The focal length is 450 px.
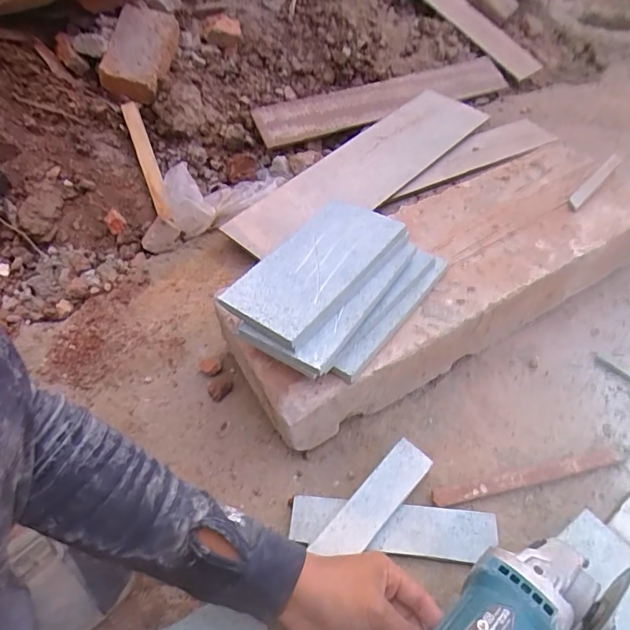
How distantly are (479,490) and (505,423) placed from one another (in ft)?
0.319

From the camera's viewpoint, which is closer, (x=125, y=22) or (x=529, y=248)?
(x=529, y=248)

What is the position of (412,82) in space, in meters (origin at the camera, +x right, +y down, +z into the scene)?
(0.212, -0.505, 0.986)

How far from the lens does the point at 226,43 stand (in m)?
0.963

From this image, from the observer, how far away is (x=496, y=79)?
1.012 metres

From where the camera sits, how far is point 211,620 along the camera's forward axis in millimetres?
394

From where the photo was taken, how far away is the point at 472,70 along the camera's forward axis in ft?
3.322

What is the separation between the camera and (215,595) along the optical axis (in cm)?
34.9

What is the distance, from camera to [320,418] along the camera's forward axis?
18.39 inches

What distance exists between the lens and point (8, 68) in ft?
2.522

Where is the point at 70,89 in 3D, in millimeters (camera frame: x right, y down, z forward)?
(-430, -396, 797)

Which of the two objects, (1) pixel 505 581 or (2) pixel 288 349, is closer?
(1) pixel 505 581

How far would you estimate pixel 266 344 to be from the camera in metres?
0.443

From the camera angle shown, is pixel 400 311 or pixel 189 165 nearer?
pixel 400 311

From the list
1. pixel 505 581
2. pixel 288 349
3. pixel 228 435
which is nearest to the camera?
pixel 505 581

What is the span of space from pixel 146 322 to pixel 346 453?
0.353 metres

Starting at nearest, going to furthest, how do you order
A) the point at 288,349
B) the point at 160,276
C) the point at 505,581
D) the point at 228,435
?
the point at 505,581 < the point at 288,349 < the point at 228,435 < the point at 160,276

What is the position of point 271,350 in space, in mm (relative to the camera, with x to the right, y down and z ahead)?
(-42, 34, 441)

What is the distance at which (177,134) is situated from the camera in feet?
2.852

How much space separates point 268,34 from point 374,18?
0.260 meters

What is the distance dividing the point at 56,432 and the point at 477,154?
33.76 inches

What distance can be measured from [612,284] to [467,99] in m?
0.568

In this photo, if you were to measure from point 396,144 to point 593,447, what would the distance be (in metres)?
0.612
